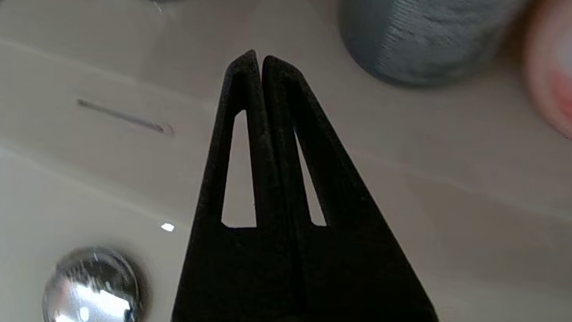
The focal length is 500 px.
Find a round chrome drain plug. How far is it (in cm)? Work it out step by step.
Location: (91, 301)
Endpoints: (43, 301), (141, 301)
Size in the image = 141 − 43 = 98 px
Physical size ≈ 6.5 cm
Distance from the camera = focal length × physical size ÷ size in the image = 500 × 6.5 ÷ 98 = 33.2 cm
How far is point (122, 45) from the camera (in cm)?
27.9
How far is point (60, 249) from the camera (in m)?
0.35
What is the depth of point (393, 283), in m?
0.07
